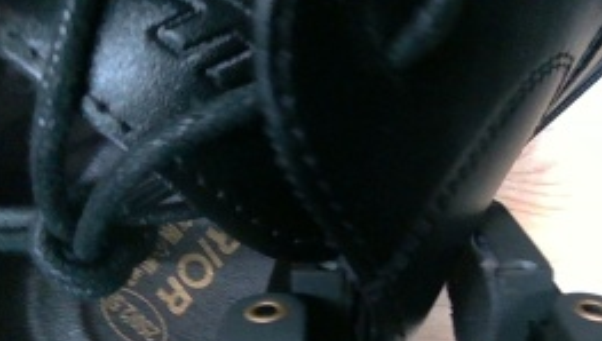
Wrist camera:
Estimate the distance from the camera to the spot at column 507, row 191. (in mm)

137

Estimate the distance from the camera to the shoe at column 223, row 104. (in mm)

67

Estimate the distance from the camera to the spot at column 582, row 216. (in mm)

131

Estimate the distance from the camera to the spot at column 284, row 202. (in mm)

76

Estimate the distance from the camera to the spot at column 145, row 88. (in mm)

69

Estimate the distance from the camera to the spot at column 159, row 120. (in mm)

70

